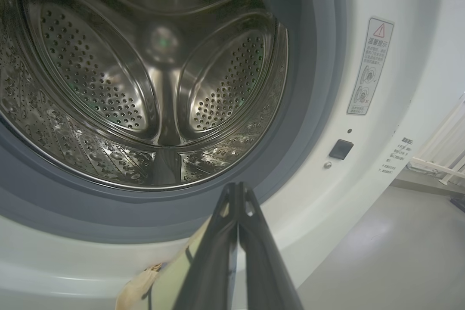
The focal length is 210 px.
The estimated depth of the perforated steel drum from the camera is 45.9 cm.
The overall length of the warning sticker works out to 8.0 cm.
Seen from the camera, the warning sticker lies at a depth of 16.5 cm.
